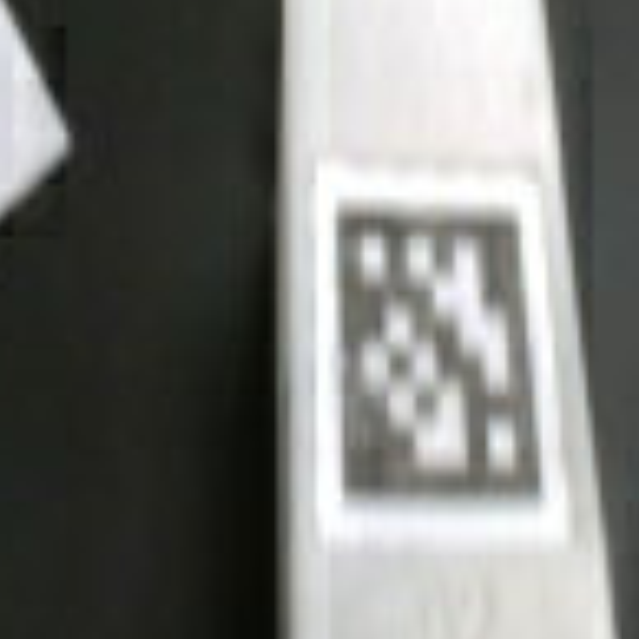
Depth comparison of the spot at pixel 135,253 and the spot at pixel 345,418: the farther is the spot at pixel 135,253.
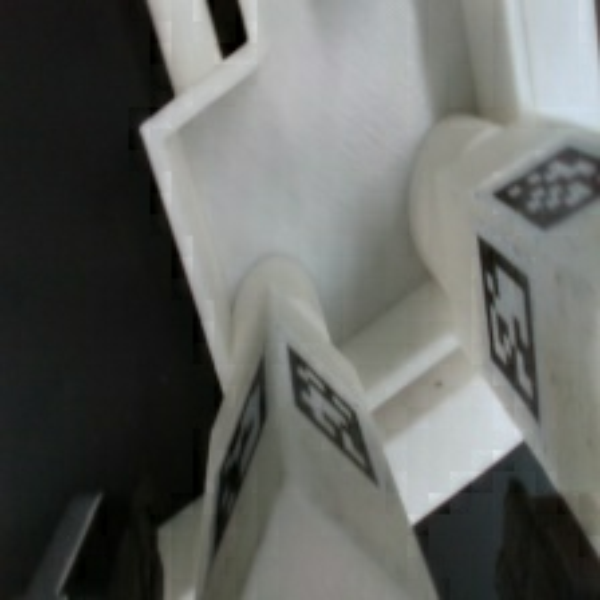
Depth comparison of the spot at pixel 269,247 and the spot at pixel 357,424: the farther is the spot at pixel 269,247.
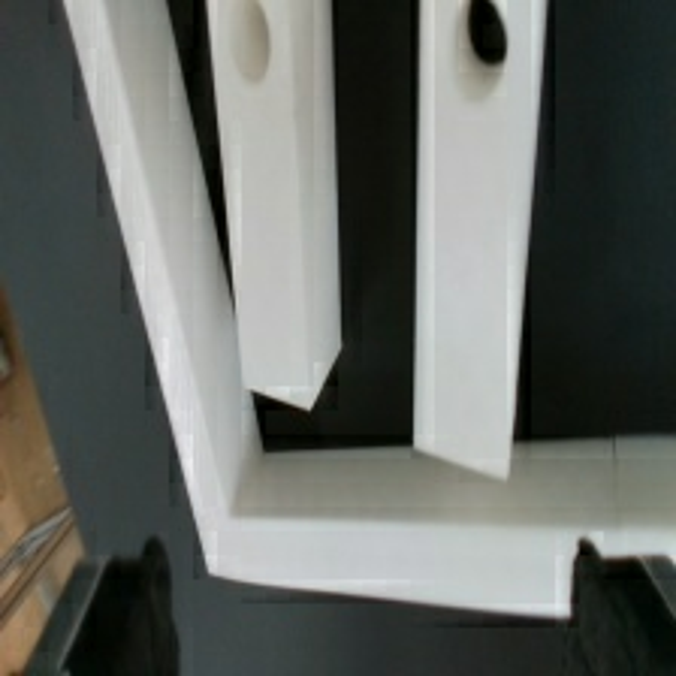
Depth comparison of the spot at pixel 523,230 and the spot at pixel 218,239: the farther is the spot at pixel 218,239.
